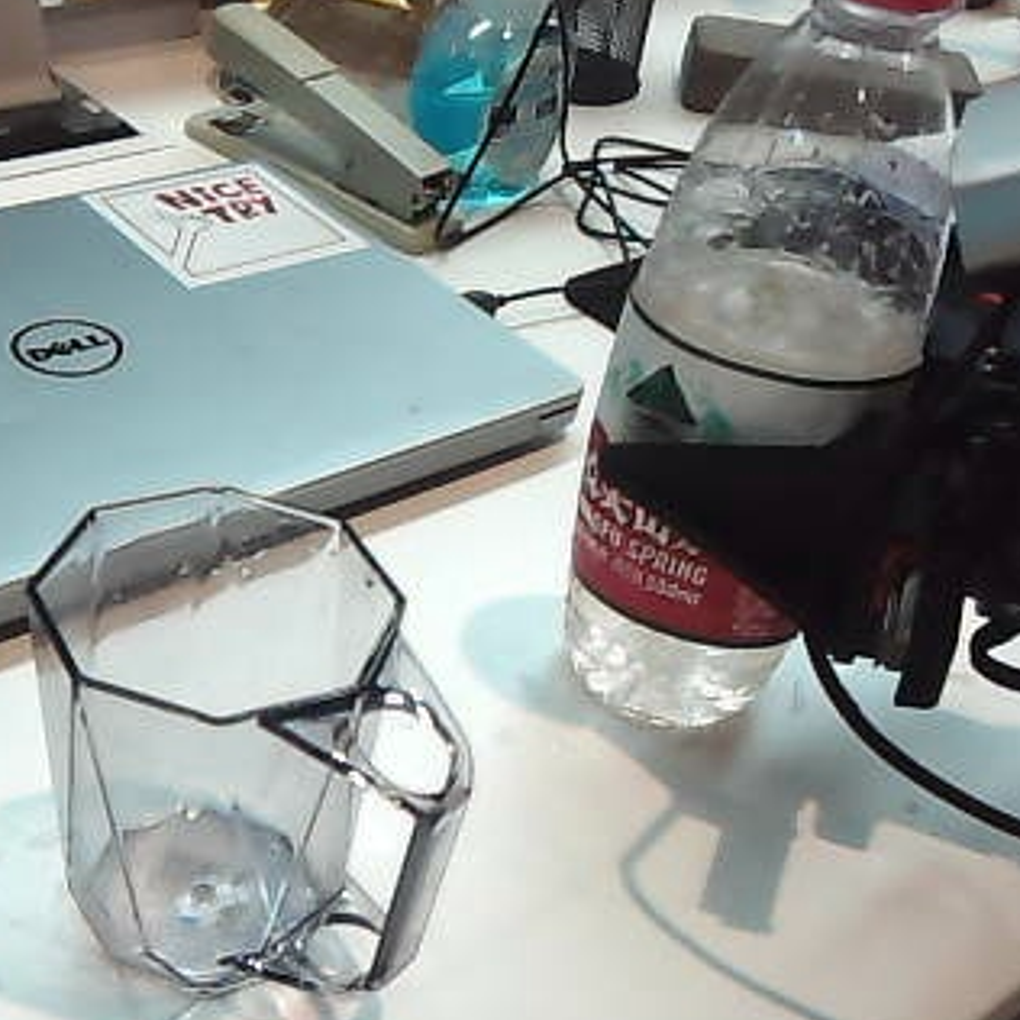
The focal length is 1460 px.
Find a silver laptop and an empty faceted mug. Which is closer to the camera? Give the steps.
Silver laptop: pixel (30, 353), depth ≈ 53.3 cm
Empty faceted mug: pixel (240, 740), depth ≈ 29.3 cm
Depths: 29.3 < 53.3
Closer to the camera: empty faceted mug
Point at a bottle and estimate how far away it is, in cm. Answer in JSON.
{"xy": [773, 256], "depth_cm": 34.1}
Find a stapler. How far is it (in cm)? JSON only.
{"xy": [321, 111], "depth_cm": 67.9}
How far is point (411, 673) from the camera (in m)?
0.311
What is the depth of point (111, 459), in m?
0.489
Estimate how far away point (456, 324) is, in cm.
58.1
